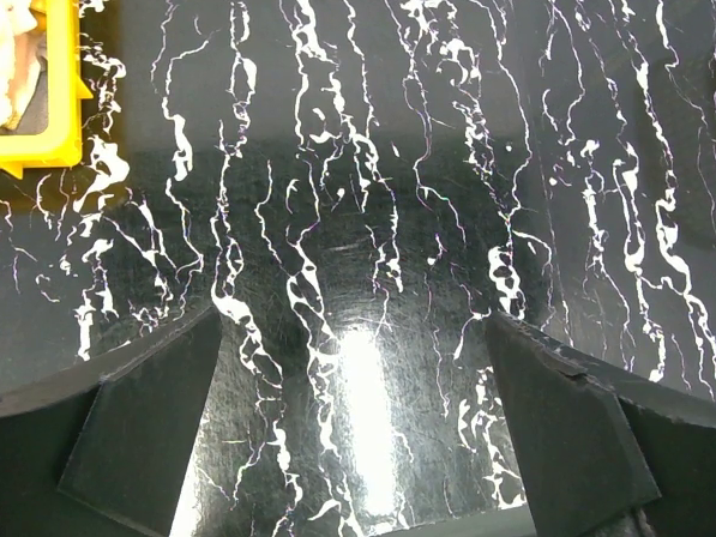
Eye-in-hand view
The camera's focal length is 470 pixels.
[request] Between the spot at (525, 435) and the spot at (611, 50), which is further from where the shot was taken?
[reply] spot at (611, 50)
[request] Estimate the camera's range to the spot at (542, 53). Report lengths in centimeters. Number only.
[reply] 42.8
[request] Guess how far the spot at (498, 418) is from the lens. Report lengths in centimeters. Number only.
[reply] 36.6
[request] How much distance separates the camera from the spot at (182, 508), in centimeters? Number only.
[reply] 31.6
